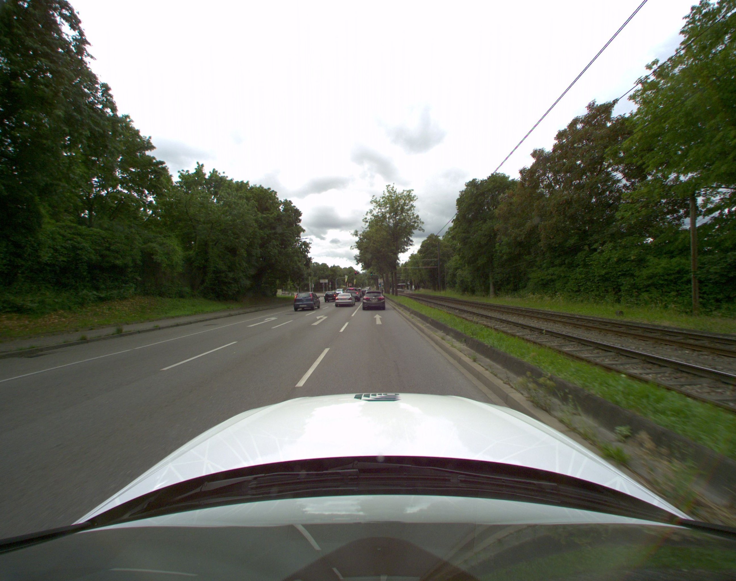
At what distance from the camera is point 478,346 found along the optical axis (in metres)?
5.94

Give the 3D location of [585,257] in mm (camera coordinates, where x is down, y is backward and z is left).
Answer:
(-2017, -17956, -13815)

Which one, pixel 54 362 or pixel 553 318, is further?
pixel 553 318

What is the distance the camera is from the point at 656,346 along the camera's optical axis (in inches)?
286

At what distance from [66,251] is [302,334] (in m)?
13.8

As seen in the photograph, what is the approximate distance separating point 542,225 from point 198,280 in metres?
27.7

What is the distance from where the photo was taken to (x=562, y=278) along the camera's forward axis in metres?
20.7

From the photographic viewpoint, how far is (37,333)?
10.6 metres

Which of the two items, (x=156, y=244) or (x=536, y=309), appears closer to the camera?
(x=536, y=309)

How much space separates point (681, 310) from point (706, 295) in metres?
1.04

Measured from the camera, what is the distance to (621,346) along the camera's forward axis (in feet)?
24.3

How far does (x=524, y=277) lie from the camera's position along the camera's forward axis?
28.7 metres

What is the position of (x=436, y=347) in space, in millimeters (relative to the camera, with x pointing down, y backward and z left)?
(1538, -7299, -1675)

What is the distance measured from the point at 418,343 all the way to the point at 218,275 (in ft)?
75.2

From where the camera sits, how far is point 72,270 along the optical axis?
14.7 meters

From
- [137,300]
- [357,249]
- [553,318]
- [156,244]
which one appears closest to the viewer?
[553,318]

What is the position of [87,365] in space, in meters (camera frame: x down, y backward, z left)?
(1.72, -6.26, 6.49)

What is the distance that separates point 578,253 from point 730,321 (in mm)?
10744

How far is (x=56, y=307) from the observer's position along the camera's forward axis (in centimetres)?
1301

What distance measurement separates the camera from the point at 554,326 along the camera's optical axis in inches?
443

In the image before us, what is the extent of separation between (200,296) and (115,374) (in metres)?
22.1

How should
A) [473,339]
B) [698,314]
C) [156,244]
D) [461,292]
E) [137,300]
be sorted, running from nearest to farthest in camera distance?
[473,339] < [698,314] < [137,300] < [156,244] < [461,292]

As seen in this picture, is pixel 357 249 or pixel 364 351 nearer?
pixel 364 351
